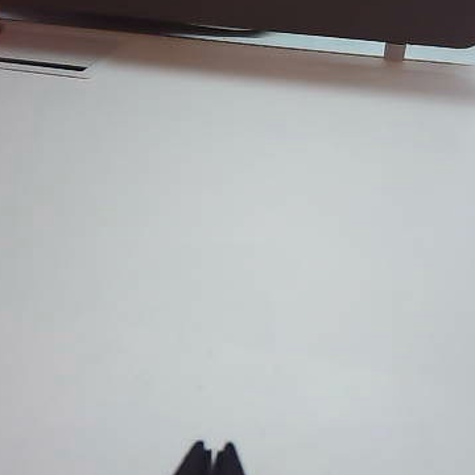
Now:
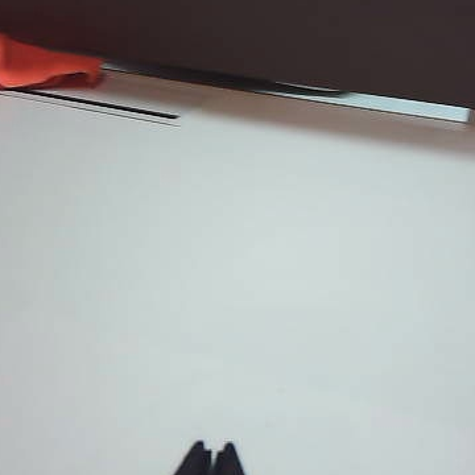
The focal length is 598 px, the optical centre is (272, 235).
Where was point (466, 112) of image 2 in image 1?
[383, 46]
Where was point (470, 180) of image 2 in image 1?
[390, 117]
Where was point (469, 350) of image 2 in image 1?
[393, 292]
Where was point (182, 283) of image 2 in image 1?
[103, 250]
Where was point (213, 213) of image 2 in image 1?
[131, 172]
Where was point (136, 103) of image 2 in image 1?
[40, 56]
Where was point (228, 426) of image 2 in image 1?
[160, 395]
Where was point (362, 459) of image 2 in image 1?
[294, 412]
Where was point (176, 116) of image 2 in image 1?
[84, 68]
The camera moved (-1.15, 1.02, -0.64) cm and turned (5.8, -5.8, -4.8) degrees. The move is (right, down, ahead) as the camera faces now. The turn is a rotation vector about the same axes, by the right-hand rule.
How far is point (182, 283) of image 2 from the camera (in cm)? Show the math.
In image 1: (103, 250)
Lens distortion: small
Corrected for the turn = (103, 250) rotated by (-5.8, 5.8, 4.8) degrees = (163, 298)
Disparity in x = 163 - 182 = -19 px
Pixels from centre = 163 - 272 = -109 px
Depth = (focal length * move right - pixels from centre * move ahead) / disparity = (598 * (-1.15) - (-109) * (-0.64)) / (-19) = (-687.7 - 69.76) / (-19) = -757.46 / (-19) = 39.9 cm
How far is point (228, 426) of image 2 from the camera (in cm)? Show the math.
In image 1: (160, 395)
Lens distortion: small
Corrected for the turn = (160, 395) rotated by (-5.8, 5.8, 4.8) degrees = (203, 451)
Disparity in x = 203 - 228 = -25 px
Pixels from centre = 203 - 272 = -69 px
Depth = (focal length * move right - pixels from centre * move ahead) / disparity = (598 * (-1.15) - (-69) * (-0.64)) / (-25) = (-687.7 - 44.16) / (-25) = -731.86 / (-25) = 29.3 cm
